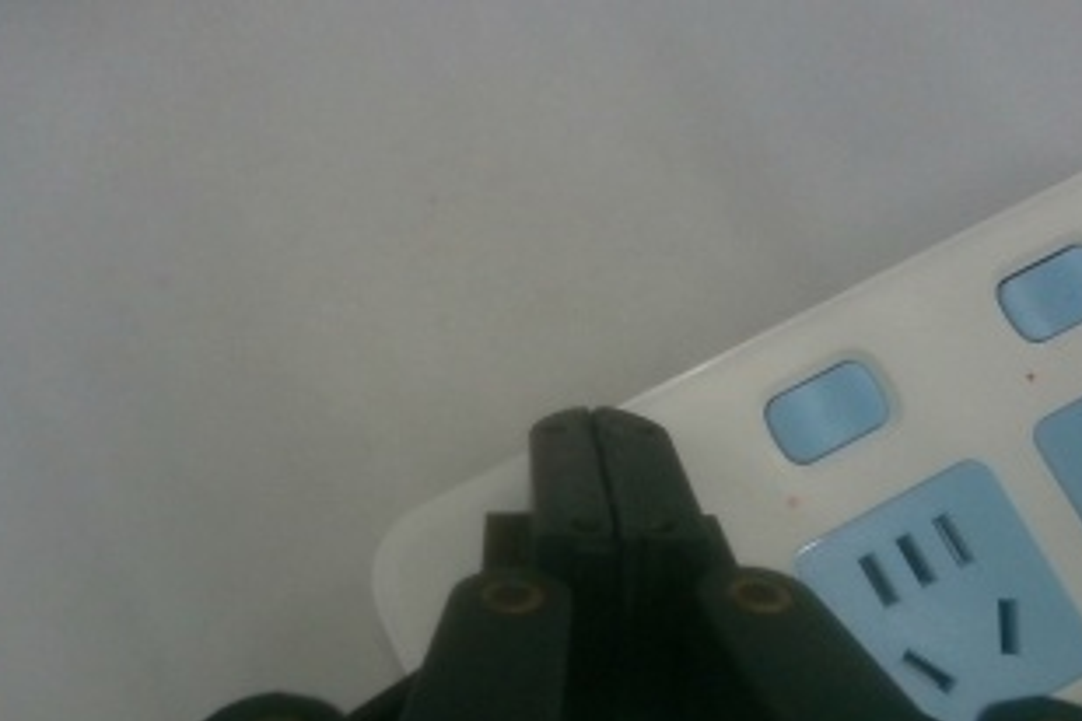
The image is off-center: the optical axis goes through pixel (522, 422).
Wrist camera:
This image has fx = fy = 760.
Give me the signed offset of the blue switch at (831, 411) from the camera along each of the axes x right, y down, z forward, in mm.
(47, -2, 115)
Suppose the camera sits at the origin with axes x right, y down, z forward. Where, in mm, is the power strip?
(68, 4, 114)
